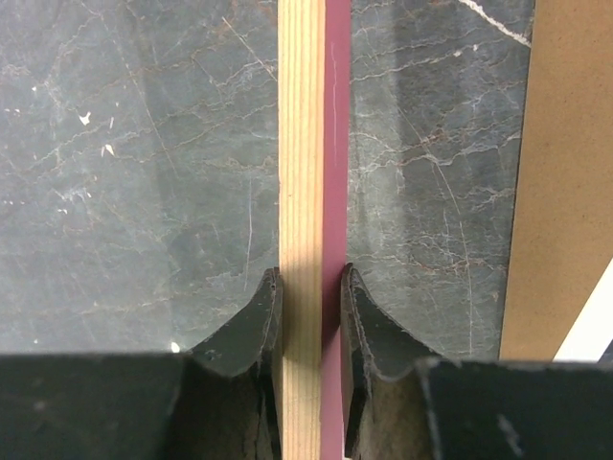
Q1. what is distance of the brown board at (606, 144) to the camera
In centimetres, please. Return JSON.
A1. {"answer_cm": 15.5}

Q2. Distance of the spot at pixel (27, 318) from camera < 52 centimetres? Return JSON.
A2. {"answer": true}

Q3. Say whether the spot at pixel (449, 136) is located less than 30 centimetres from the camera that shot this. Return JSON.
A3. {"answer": true}

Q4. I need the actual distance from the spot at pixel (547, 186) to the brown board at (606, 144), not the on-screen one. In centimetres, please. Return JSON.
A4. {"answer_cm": 2.5}

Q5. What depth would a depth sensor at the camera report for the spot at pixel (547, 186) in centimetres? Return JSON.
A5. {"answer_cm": 16.8}

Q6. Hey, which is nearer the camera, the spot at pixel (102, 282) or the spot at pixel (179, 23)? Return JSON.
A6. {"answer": "spot at pixel (179, 23)"}

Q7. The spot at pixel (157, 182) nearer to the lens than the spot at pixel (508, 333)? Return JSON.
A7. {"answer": false}

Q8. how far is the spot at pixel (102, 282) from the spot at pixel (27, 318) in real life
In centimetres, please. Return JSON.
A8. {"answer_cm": 11.8}

